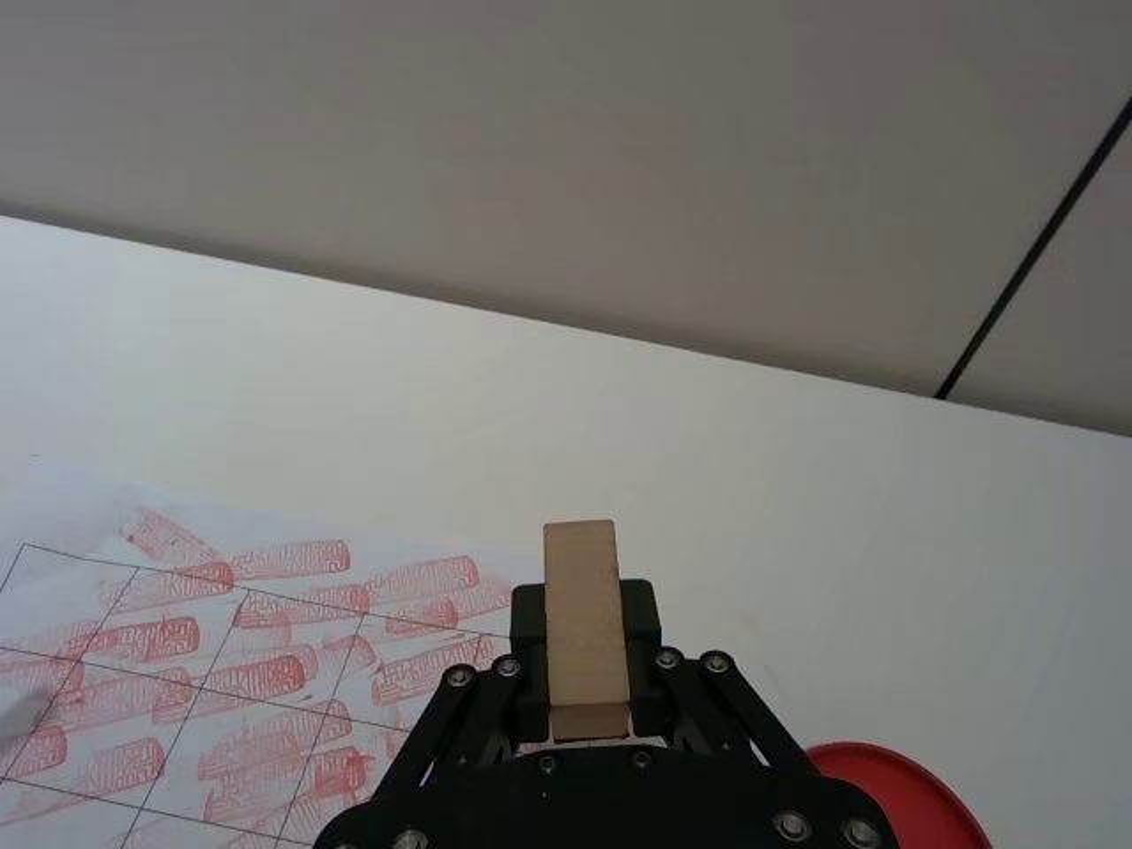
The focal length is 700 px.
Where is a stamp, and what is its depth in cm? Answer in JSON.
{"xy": [305, 558], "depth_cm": 23.7}
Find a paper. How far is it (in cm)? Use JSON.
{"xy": [218, 673], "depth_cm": 21.4}
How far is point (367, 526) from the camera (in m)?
0.245
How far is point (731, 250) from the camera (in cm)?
26.7
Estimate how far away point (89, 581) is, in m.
0.231
